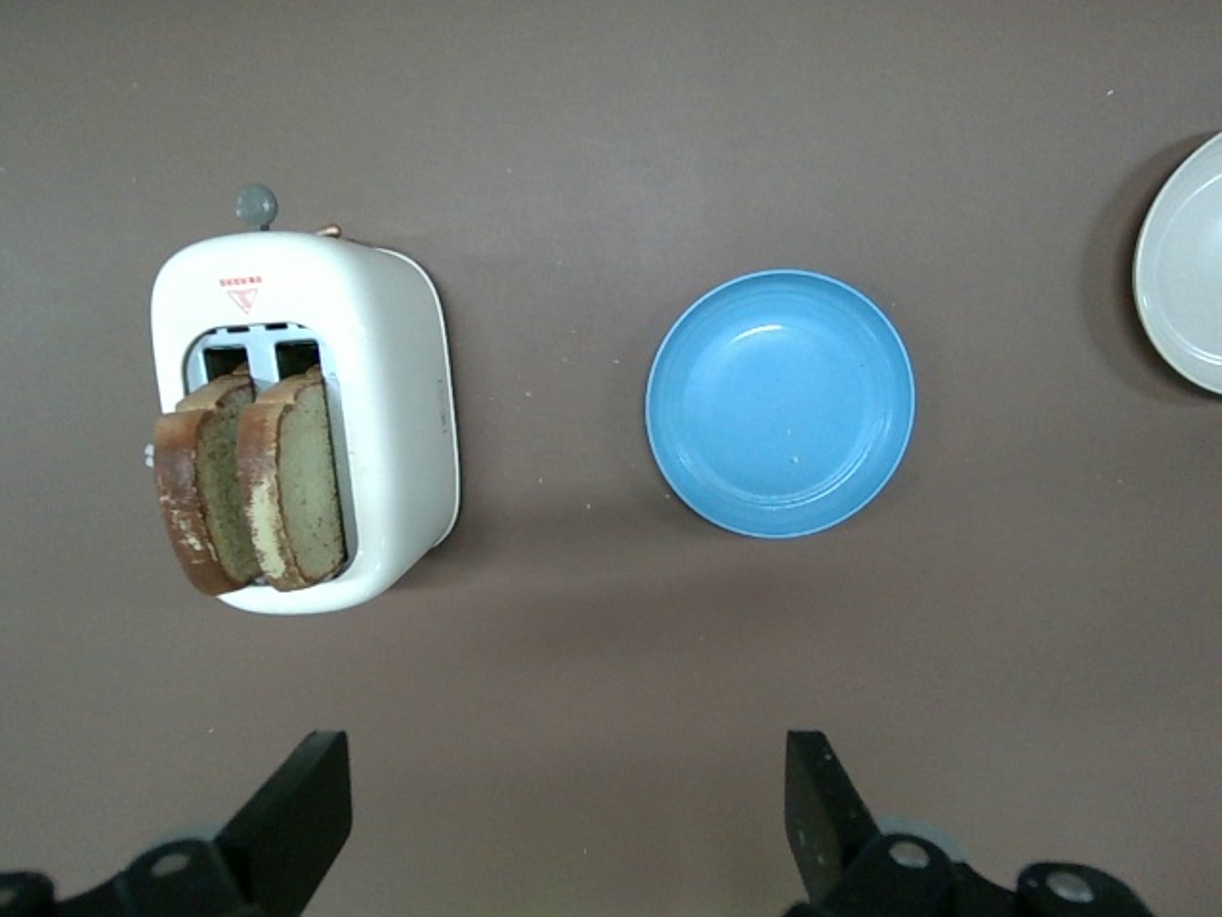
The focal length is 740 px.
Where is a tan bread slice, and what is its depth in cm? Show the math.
Location: (193, 438)
Edges: (202, 387), (207, 593)
Size in pixels = sqrt((207 - 202)^2 + (593 - 387)^2) = 206 px
Actual size: about 10.8 cm
Distance from the camera = focal length * actual size / size in pixels = 740 * 10.8 / 206 = 38.8 cm
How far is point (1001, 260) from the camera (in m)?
0.55
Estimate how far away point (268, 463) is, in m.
0.35
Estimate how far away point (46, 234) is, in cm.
56.0
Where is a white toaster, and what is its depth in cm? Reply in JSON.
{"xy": [277, 304], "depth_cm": 40.6}
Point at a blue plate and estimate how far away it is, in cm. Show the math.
Location: (783, 392)
Edges: (646, 404), (913, 404)
Size in pixels = 913 - 646 = 267 px
Actual size: about 19.8 cm
Distance from the camera = focal length * actual size / size in pixels = 740 * 19.8 / 267 = 54.9 cm
